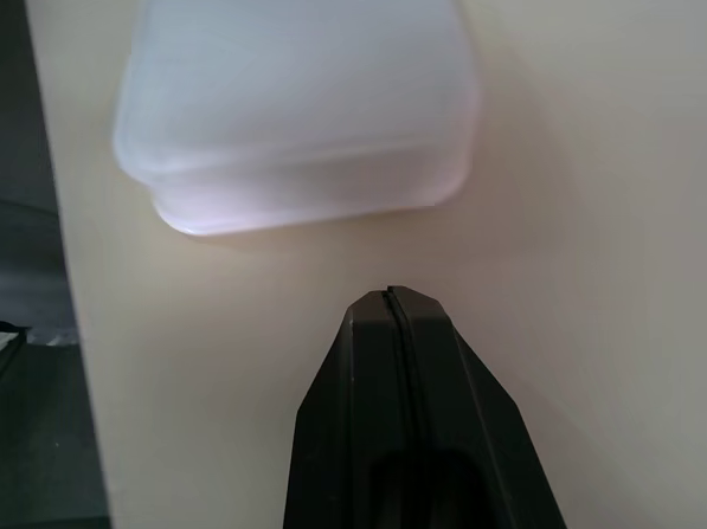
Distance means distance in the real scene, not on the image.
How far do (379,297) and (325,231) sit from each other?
1.26 inches

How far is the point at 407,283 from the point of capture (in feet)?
0.325

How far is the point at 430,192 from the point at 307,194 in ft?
0.088

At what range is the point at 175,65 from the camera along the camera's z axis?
0.320 ft

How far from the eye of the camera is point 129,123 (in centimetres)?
9.2

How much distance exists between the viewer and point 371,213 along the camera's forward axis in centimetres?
10.7

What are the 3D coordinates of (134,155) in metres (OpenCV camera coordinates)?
(-0.042, -0.021, 0.089)

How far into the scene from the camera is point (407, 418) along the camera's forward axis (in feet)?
0.198

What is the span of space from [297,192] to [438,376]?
0.051m

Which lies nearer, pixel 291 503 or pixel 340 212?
pixel 291 503

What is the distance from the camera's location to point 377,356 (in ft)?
0.218

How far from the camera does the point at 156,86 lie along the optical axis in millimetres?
95

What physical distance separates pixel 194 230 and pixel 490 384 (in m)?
0.073

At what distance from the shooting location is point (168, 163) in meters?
0.087

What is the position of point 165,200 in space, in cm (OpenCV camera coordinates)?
(-3.9, -1.3, 9.6)

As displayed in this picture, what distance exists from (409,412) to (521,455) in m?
0.016

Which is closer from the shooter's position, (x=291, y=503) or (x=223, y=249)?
(x=291, y=503)

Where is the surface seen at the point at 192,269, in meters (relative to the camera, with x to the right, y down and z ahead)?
(-0.037, 0.001, 0.107)

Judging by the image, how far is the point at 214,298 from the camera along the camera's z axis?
10.3 centimetres

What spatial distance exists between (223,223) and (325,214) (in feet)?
0.076

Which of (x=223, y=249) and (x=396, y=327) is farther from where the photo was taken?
(x=223, y=249)
